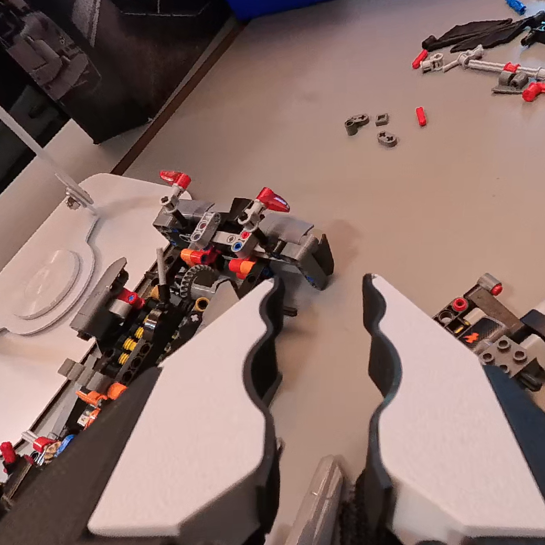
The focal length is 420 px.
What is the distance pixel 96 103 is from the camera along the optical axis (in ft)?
1.46

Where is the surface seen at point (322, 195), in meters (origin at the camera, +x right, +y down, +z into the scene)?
(0.035, -0.048, 0.283)

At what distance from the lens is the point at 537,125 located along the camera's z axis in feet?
0.77

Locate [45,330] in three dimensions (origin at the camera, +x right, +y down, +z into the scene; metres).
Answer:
(-0.162, 0.046, 0.327)

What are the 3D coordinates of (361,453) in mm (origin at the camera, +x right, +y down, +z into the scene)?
(40, 81, 174)

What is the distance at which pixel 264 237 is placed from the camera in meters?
0.23

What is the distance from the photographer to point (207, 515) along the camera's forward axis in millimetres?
62

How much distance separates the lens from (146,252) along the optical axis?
0.33m

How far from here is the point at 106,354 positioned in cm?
24.3

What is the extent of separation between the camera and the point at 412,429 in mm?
72

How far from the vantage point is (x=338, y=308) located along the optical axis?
0.23 m

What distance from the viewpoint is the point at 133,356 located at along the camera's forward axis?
22.4 cm
